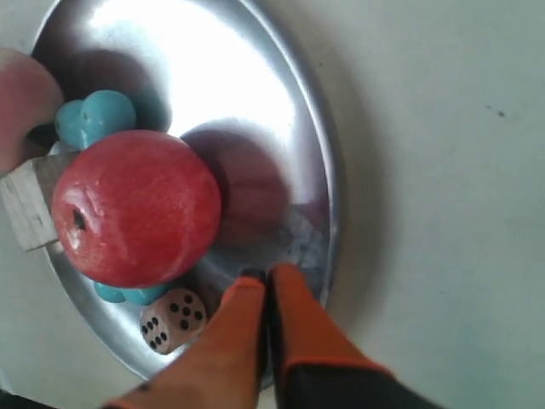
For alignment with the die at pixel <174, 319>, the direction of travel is left.
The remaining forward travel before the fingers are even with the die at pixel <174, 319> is 10.3 centimeters.
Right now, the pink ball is 21.1 centimeters from the gripper tips.
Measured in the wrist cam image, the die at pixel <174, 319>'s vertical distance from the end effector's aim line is 8.6 centimeters down.
